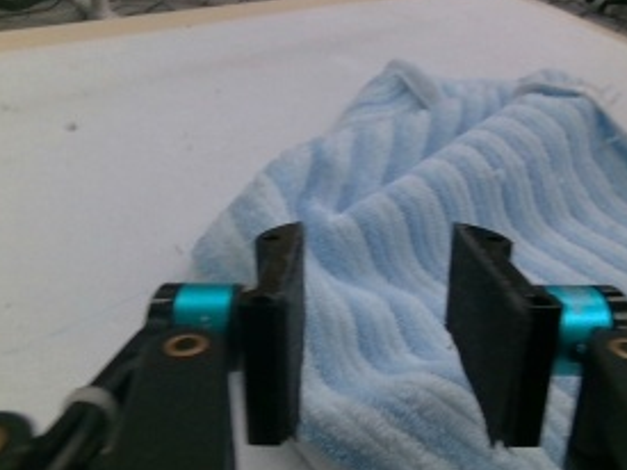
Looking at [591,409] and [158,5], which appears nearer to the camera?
[591,409]

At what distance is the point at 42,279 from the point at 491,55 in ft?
1.225

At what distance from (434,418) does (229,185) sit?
0.138 metres

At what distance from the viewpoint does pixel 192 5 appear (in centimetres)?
202.9

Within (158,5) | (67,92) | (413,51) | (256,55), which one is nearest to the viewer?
(67,92)

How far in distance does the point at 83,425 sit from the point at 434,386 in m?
0.116

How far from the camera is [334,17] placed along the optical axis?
1.363ft

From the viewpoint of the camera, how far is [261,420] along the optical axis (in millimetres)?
79

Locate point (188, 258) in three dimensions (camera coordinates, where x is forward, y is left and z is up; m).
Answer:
(0.194, 0.048, -0.009)

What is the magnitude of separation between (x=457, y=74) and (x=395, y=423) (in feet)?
0.971

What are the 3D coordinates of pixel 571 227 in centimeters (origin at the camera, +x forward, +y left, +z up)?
(23.0, -12.2, 0.4)

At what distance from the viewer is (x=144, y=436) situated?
0.173 ft

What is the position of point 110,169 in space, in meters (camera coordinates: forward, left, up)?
(0.227, 0.091, 0.029)

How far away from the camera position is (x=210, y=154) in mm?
247

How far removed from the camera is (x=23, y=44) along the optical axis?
302 mm

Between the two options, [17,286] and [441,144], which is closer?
[17,286]

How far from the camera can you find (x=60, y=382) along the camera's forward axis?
150 millimetres

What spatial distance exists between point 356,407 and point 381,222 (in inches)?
2.98

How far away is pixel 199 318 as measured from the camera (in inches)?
3.10

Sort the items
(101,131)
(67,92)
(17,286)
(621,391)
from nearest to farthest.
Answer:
1. (621,391)
2. (17,286)
3. (101,131)
4. (67,92)

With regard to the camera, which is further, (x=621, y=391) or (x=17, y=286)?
(x=17, y=286)

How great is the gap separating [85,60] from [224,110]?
9.5 cm

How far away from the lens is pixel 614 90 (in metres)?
0.396
